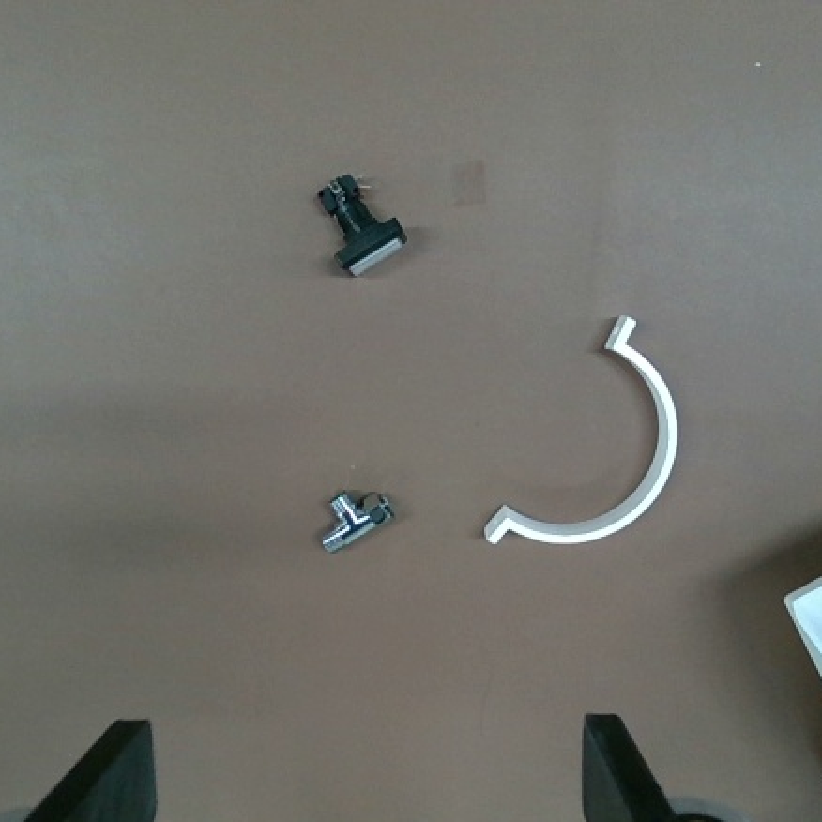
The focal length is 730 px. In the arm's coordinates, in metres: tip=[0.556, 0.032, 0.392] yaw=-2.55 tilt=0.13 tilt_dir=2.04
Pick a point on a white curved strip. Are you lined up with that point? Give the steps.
White curved strip: at (556, 533)
Spot straight below the gripper: (413, 425)
Error right in the picture ≈ 0.109 m
Error up in the picture ≈ -0.084 m
Picture right, in the arm's axes = (cos(yaw), sin(yaw)) = (cos(-2.55), sin(-2.55)) = (-0.830, -0.558)
Picture up, in the arm's axes = (-sin(yaw), cos(yaw)) = (0.558, -0.830)
Move = error right × picture right + error up × picture up = 0.109 × (-0.830, -0.558) + (-0.084) × (0.558, -0.830) = (-0.137, 0.009) m
Target = tip + move = (0.556, 0.032) + (-0.137, 0.009) = (0.419, 0.041) m
Distance to move = √((-0.137)² + 0.009²) = 0.137 m
Lined up (within 0.02 m)? 0.137 ≥ 0.02, so no
